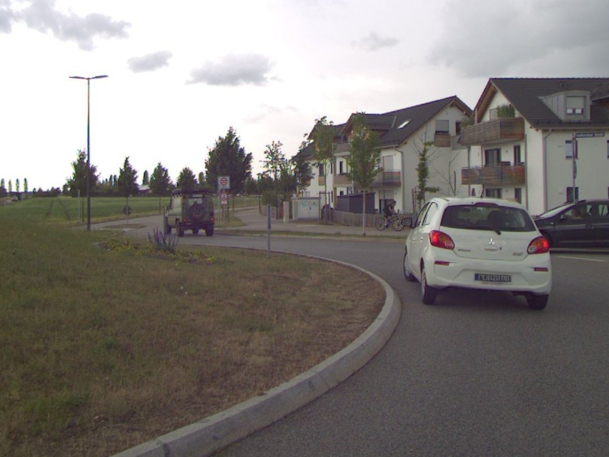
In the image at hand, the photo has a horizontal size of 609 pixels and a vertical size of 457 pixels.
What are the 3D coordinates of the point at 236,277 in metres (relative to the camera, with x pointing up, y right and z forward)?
(-0.64, -0.96, 8.15)

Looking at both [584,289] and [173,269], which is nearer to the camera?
[173,269]

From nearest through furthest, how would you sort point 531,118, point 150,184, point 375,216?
point 375,216 → point 531,118 → point 150,184

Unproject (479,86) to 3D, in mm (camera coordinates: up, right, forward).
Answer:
(10193, 12864, 45033)

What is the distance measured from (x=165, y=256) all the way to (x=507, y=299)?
491 cm

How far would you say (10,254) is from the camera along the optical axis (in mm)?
7024

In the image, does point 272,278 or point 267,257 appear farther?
point 267,257

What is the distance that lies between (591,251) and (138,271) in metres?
12.8

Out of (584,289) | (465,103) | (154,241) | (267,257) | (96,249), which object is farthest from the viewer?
(465,103)

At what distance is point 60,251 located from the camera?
773cm

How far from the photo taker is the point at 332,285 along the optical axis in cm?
887

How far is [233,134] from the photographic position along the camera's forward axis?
43459 mm

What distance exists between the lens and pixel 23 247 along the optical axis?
760cm

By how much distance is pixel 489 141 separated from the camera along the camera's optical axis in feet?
150

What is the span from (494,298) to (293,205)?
37345mm

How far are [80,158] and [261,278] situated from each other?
44.1 metres

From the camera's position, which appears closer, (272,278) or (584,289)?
(272,278)

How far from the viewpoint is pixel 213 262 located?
9.38 meters

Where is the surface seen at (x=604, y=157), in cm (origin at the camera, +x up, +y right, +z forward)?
(452, 1919, 4038)

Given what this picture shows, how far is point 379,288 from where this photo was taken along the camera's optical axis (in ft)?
27.9

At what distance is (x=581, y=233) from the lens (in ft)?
59.1

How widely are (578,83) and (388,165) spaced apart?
48.4 feet

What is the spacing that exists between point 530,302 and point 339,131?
50787 millimetres
